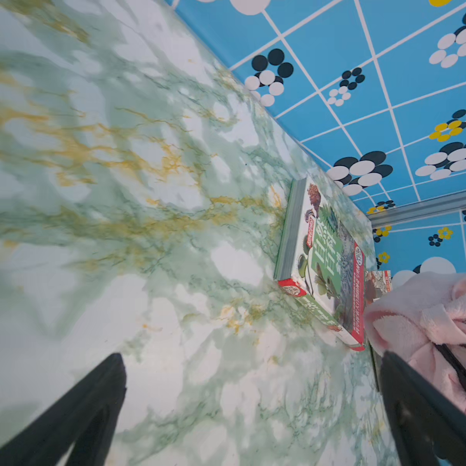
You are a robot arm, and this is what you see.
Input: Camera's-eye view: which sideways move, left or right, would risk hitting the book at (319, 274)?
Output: Right
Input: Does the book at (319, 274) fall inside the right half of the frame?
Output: Yes
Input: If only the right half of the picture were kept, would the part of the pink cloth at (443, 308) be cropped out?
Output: No
